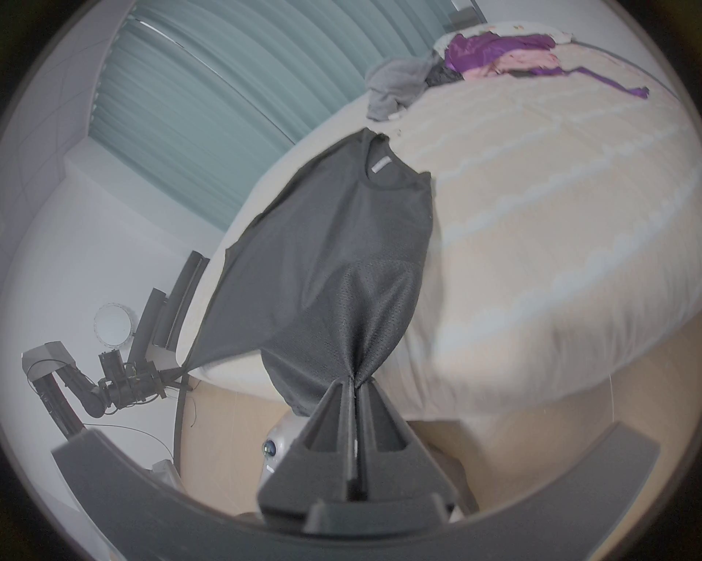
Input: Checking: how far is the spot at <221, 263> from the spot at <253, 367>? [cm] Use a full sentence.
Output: The 3D distance between the spot at <221, 263> and the spot at <253, 367> comes to 61.1 cm.
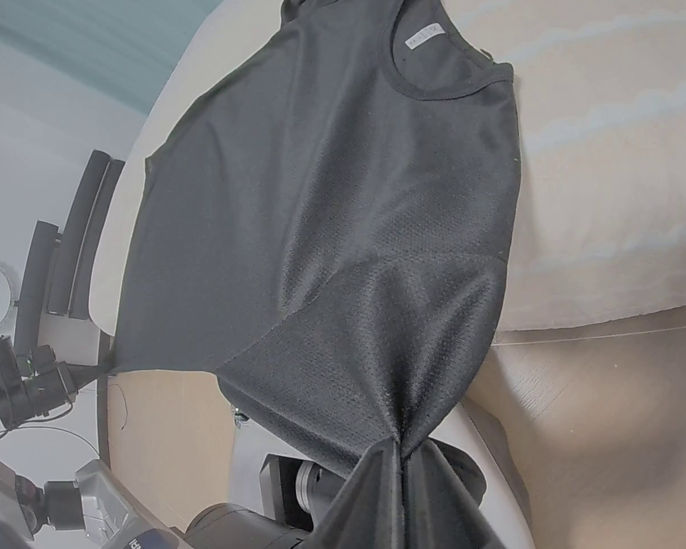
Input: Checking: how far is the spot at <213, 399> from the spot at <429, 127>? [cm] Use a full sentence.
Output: The 3D distance between the spot at <213, 399> and the spot at <429, 127> comes to 110.2 cm.
